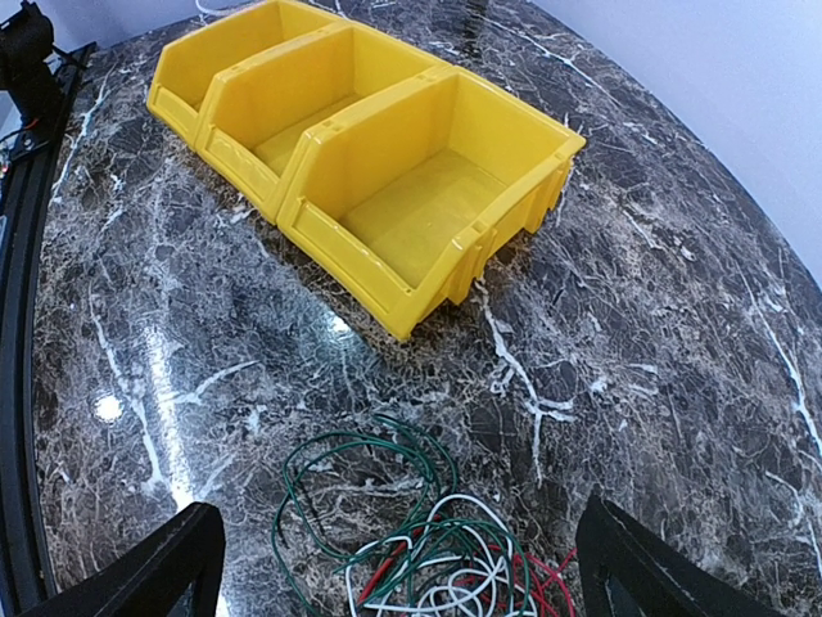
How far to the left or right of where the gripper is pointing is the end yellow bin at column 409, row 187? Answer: 0.6 cm right
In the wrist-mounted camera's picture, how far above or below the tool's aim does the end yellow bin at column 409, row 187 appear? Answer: 2.9 cm up
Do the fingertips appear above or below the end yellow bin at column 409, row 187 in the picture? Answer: Below
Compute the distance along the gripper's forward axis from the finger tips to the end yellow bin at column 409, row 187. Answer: About 28.3 cm
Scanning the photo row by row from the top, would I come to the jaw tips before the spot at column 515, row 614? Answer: Yes
